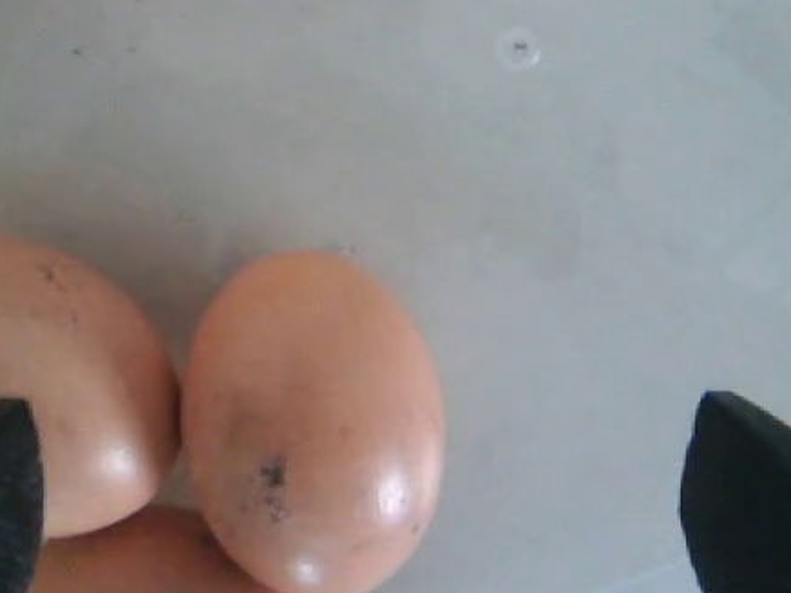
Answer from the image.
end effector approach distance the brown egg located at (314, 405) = 6 millimetres
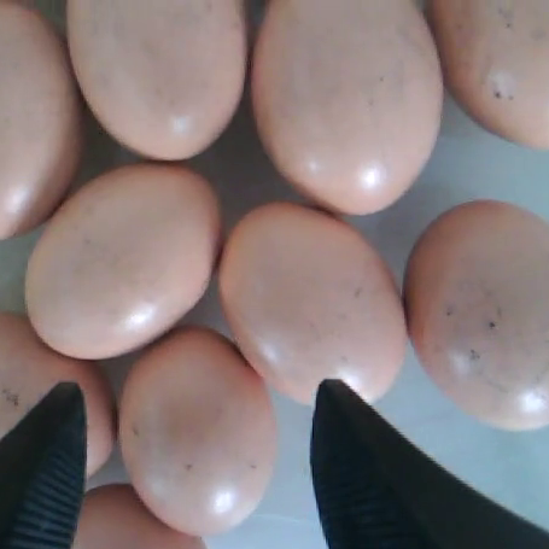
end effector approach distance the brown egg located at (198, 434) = 23 millimetres
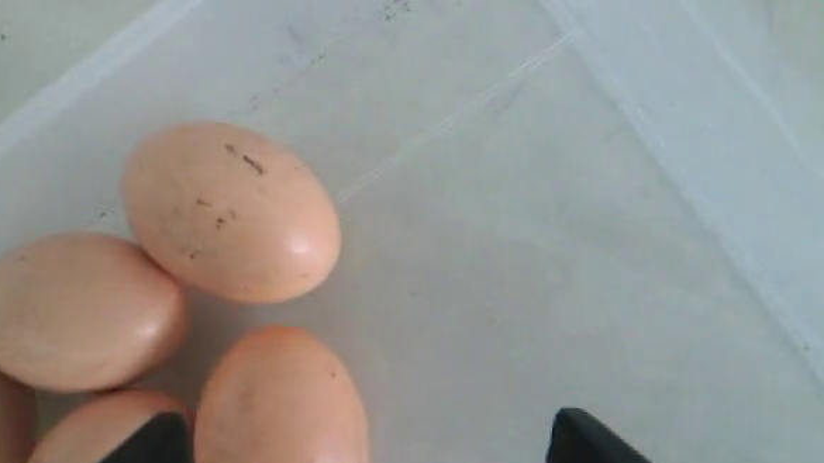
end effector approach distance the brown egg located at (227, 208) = 50 millimetres
